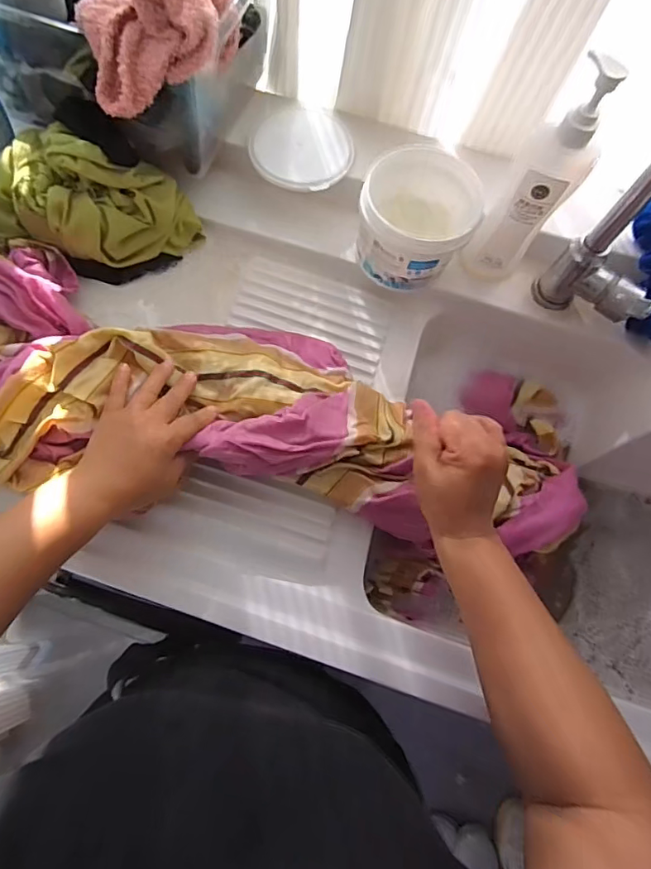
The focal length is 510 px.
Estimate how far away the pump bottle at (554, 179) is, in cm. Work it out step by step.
Opposite edges: (622, 63), (476, 275)
True size ≈ 26.6 cm
Size in the image = √((622 − 476)² + (275 − 63)²) = 257 px
Depth = focal length × true size ÷ size in the image = 510 × 26.6 ÷ 257 = 52.8 cm
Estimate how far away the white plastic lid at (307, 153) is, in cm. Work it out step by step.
Opposite edges: (247, 147), (354, 147)
True size ≈ 13.2 cm
Size in the image = 354 − 247 = 107 px
Depth = focal length × true size ÷ size in the image = 510 × 13.2 ÷ 107 = 62.9 cm
